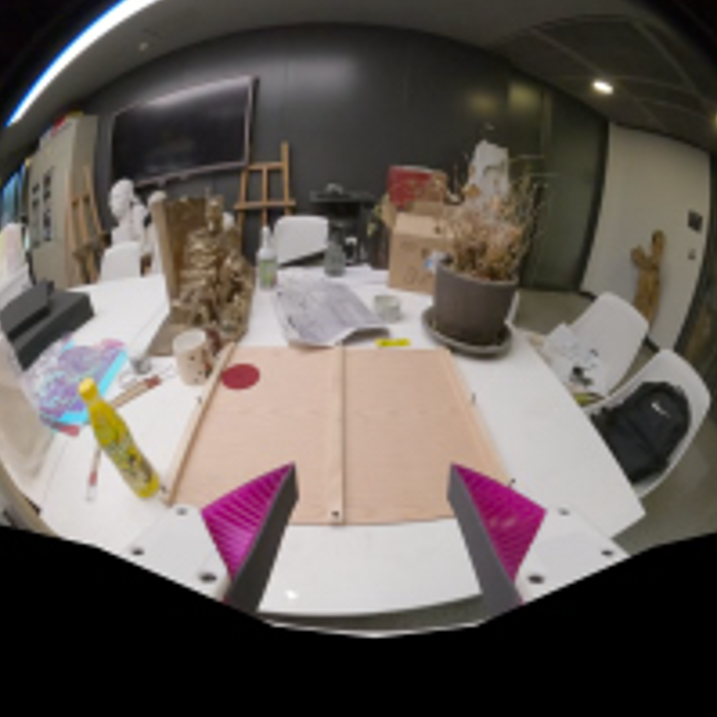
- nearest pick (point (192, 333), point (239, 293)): point (192, 333)
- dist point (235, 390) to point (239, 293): 42.0 centimetres
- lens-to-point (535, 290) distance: 342.6 centimetres
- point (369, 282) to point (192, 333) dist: 71.4 centimetres
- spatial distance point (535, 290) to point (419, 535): 384.9 centimetres
